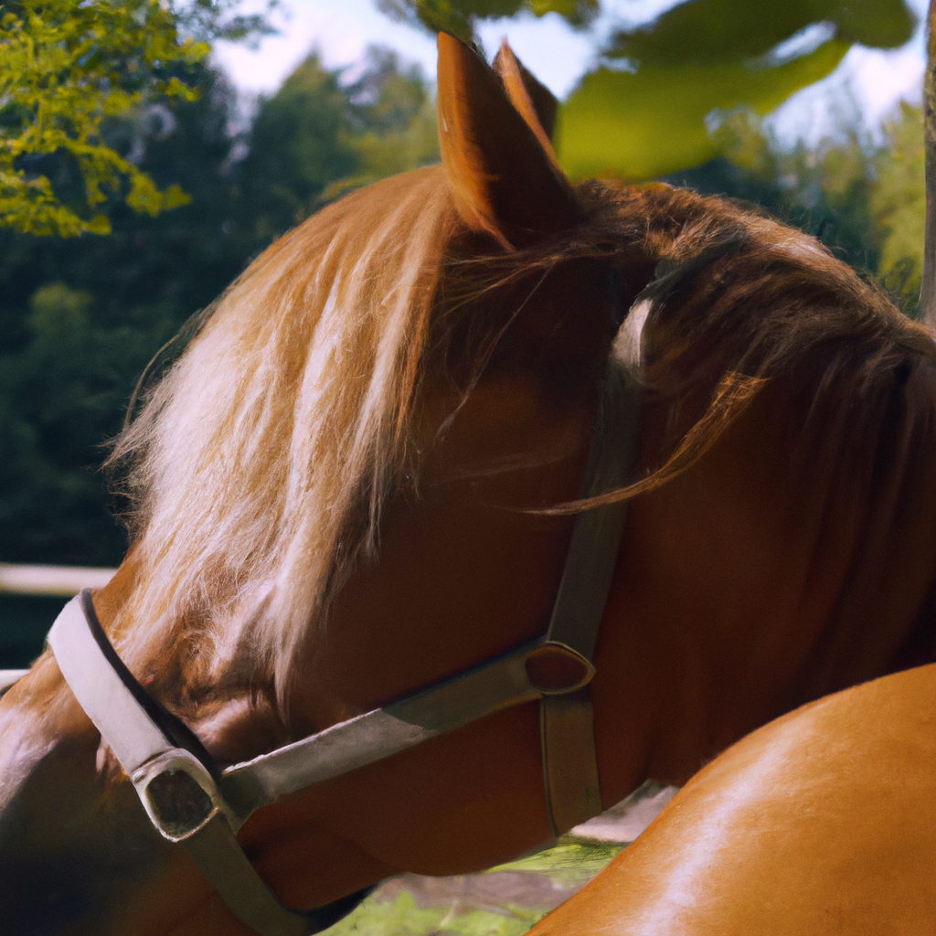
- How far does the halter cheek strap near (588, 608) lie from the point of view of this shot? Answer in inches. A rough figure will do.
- 25 inches
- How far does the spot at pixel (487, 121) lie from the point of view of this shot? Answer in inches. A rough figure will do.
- 24 inches
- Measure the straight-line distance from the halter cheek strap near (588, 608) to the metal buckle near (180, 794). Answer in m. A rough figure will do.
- 0.24 meters
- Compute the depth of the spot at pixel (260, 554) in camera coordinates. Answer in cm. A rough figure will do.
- 66 centimeters
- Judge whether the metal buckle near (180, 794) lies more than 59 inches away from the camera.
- no
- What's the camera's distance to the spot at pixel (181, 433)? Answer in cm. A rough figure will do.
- 70 centimeters
